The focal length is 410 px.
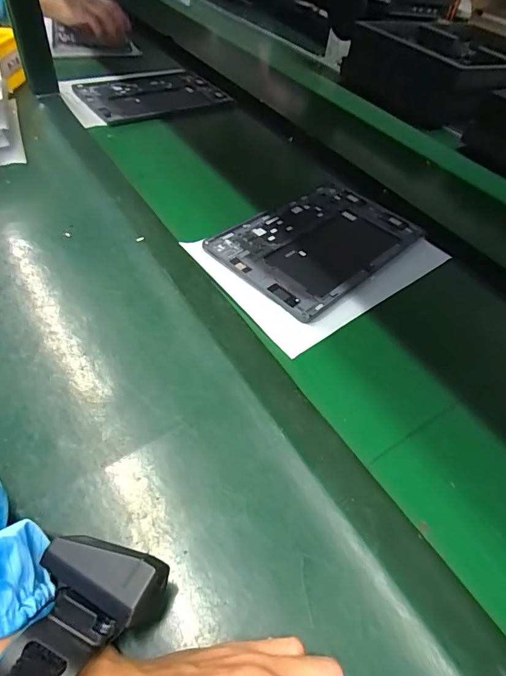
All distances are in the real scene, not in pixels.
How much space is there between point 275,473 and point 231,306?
182 mm

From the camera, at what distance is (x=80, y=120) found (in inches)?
27.28

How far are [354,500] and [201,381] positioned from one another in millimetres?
158

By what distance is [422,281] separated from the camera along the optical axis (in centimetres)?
49.6

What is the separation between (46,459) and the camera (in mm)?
314

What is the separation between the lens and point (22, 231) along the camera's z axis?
0.491 metres

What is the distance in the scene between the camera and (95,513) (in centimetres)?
29.0

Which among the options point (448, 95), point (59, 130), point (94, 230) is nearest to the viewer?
point (94, 230)

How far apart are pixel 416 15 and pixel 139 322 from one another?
3.822ft

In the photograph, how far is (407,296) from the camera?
1.565 ft

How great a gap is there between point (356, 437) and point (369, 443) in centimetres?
1.2

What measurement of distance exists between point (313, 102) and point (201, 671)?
3.532 ft

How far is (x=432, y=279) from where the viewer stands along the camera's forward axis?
0.503m

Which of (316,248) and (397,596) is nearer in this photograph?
(397,596)

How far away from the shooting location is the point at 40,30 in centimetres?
66.4

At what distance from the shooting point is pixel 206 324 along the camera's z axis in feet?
1.339

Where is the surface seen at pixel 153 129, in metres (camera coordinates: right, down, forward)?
(-0.172, -0.361, 0.713)

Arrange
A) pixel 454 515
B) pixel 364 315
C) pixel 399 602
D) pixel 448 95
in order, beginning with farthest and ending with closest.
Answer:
1. pixel 448 95
2. pixel 364 315
3. pixel 454 515
4. pixel 399 602

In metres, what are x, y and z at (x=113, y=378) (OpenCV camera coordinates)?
(-0.124, 0.036, 0.366)

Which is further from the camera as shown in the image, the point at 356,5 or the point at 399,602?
the point at 356,5

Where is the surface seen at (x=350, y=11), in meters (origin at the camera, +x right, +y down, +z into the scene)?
(0.248, -0.827, 1.044)

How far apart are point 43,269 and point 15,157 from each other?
25.8cm

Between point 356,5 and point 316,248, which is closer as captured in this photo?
point 316,248
